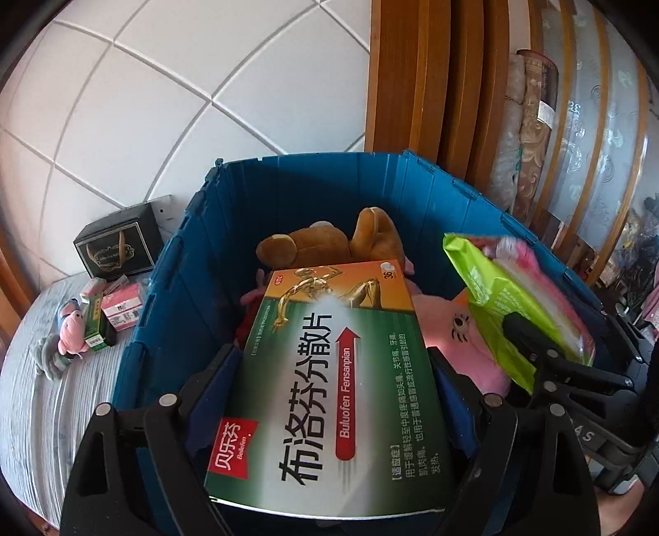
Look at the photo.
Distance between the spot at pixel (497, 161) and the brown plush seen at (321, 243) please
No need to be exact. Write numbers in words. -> Eight hundred forty-three millimetres
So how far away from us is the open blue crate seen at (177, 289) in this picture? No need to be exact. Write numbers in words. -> One hundred seventy-five millimetres
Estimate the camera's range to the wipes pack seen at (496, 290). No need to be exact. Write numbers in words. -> One hundred thirty-two millimetres
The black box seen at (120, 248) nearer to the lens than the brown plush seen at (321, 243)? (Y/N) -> N
